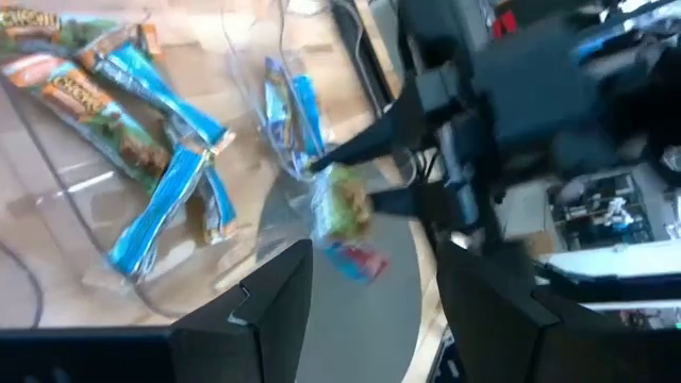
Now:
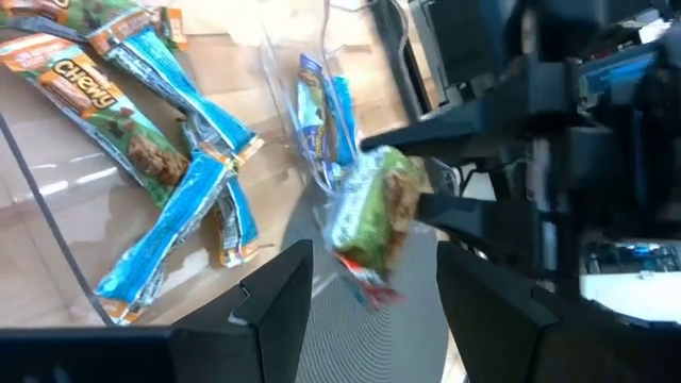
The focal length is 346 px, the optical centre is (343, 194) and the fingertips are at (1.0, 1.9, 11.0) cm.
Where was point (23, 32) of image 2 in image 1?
[23, 53]
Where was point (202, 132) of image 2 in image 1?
[181, 129]
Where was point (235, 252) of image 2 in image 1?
[217, 232]
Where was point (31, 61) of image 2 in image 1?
[32, 77]
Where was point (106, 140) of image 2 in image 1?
[100, 141]
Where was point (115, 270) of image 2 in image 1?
[116, 246]
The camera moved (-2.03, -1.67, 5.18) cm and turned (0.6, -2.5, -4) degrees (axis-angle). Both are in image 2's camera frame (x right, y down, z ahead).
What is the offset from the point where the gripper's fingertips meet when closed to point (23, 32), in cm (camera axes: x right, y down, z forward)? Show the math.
In image 1: (23, 53)
Lens distortion: small
With the camera's turn undone = (23, 53) rotated by (-0.6, 2.5, 4) degrees = (61, 42)
Parallax in x = 61 − 23 = 38 px
Pixels from centre = 61 − 343 = -282 px
Depth = (focal length × move right − pixels from centre × move ahead) / parallax = (346 × (-2.03) − (-282) × 5.18) / 38 = (-702.38 − (-1460.76)) / 38 = 758.38 / 38 = 20.0 cm
Right of the camera ≈ -18.7 cm
Down from the camera ≈ -9.5 cm
Offset = (right, down, depth) − fingertips = (-18.7, -9.5, 20.0) − (1.0, 1.9, 11.0) = (-19.7, -11.4, 9.0) cm
Between the fingers? no
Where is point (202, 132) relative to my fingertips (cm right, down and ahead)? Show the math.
In image 1: (181, 129)
Lens distortion: small
With the camera's turn undone = (181, 129) rotated by (-0.6, 2.5, 4) degrees = (204, 124)
Parallax in y = 124 − 132 = -8 px, too small to triangulate
Depth by eye ≈ 25.7 cm
Right of the camera = (x − centre x) × depth / focal length = (202 − 343) × 25.7 / 346 = -10.5 cm
Down from the camera = (y − centre y) × depth / focal length = (132 − 194) × 25.7 / 346 = -4.6 cm
Offset = (right, down, depth) − fingertips = (-10.5, -4.6, 25.7) − (1.0, 1.9, 11.0) = (-11.5, -6.5, 14.7) cm
Between the fingers? no
